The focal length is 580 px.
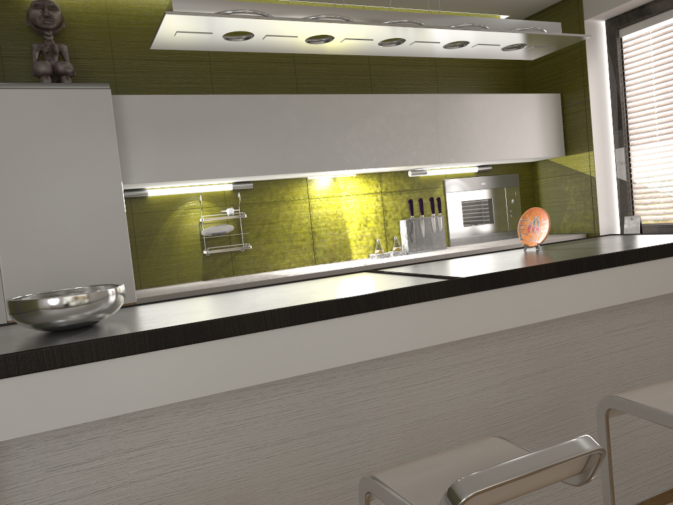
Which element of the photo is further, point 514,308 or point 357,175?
point 357,175

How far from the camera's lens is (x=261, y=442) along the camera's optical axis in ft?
5.93

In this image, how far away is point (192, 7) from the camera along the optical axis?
1779 millimetres

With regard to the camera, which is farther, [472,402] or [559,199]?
[559,199]

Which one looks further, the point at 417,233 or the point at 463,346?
the point at 417,233

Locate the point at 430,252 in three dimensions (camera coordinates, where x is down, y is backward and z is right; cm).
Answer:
(0, -370, 59)

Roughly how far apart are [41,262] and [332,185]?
175 cm

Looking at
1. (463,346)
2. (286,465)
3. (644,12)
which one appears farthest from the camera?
(644,12)

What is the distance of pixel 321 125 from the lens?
327cm

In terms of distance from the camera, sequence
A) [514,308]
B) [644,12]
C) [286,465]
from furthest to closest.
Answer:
1. [644,12]
2. [514,308]
3. [286,465]

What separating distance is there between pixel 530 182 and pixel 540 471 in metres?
3.51

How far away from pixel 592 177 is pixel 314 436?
290 cm

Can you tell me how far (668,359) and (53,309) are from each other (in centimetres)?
250

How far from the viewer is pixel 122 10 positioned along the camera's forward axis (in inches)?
123

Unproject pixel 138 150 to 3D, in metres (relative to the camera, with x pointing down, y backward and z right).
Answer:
(-0.50, -2.86, -0.97)

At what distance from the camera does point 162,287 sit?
321 cm

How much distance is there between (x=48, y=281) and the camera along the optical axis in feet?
8.46

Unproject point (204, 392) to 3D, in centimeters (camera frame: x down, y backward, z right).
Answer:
(37, -152, -34)

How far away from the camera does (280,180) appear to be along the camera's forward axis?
11.6ft

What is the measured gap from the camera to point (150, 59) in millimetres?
3197

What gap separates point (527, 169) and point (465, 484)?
3.61m

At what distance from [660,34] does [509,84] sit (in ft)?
3.31

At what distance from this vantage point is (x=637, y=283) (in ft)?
7.29
